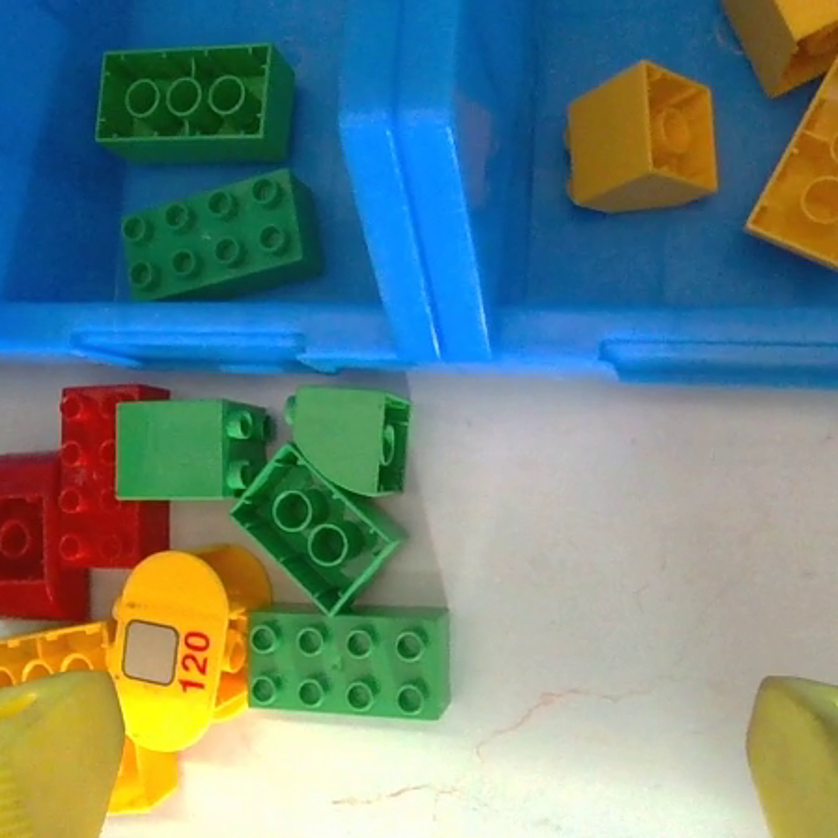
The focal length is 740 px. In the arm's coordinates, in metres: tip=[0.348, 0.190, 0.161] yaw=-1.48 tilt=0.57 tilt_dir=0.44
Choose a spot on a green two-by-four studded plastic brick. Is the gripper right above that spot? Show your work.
Green two-by-four studded plastic brick: at (376, 663)
Going straight down, the gripper lands at: (532, 581)
Gap right in the picture ≈ -0.046 m
Gap up in the picture ≈ -0.025 m
Picture right, in the arm's axes = (cos(yaw), sin(yaw)) = (cos(-1.48), sin(-1.48)) = (0.091, -0.996)
Picture up, in the arm's axes = (-sin(yaw), cos(yaw)) = (0.996, 0.091)
Move = gap right × picture right + gap up × picture up = -0.046 × (0.091, -0.996) + (-0.025) × (0.996, 0.091) = (-0.029, 0.044) m
Target = tip + move = (0.348, 0.190) + (-0.029, 0.044) = (0.319, 0.234) m
Distance to move = √((-0.029)² + 0.044²) = 0.053 m
Lined up (within 0.02 m)? 0.053 ≥ 0.02, so no
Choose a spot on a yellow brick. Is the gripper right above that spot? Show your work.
Yellow brick: at (641, 129)
Going straight down, the gripper lands at: (532, 581)
Gap right in the picture ≈ 0.034 m
Gap up in the picture ≈ 0.127 m
Picture right, in the arm's axes = (cos(yaw), sin(yaw)) = (cos(-1.48), sin(-1.48)) = (0.091, -0.996)
Picture up, in the arm's axes = (-sin(yaw), cos(yaw)) = (0.996, 0.091)
Move = gap right × picture right + gap up × picture up = 0.034 × (0.091, -0.996) + 0.127 × (0.996, 0.091) = (0.130, -0.022) m
Target = tip + move = (0.348, 0.190) + (0.130, -0.022) = (0.478, 0.168) m
Distance to move = √(0.130² + (-0.022)²) = 0.132 m
Lined up (within 0.02 m)? 0.132 ≥ 0.02, so no
